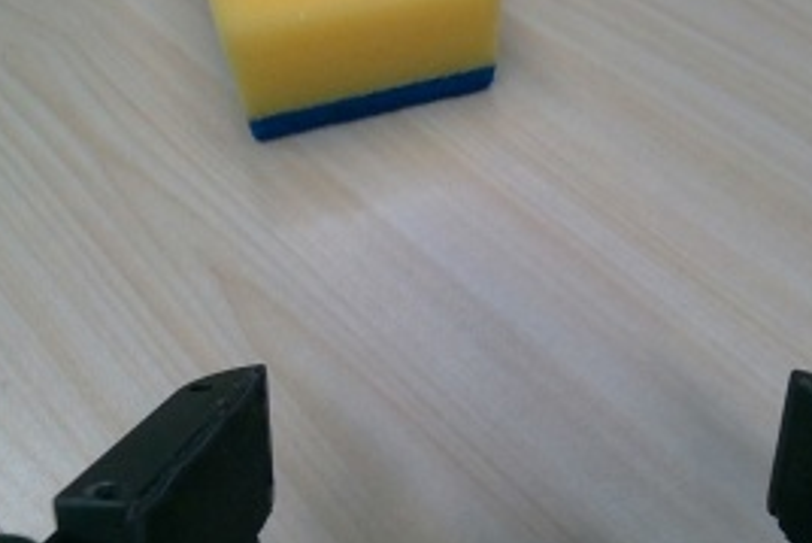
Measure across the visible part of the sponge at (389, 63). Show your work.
Real span ≈ 6.8 cm
Edge pixels: (231, 63), (495, 63)
Span in pixels = 495 - 231 = 264 px
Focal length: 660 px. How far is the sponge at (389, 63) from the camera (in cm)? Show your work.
Depth = focal length × real span / span in pixels = 660 × 6.8 / 264 = 17.0 cm
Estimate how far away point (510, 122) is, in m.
0.182
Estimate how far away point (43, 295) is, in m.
0.154
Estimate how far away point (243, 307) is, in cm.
15.4
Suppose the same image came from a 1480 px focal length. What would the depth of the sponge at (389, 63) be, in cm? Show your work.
Depth = focal length × real span / span in pixels = 1480 × 6.8 / 264 = 38.1 cm
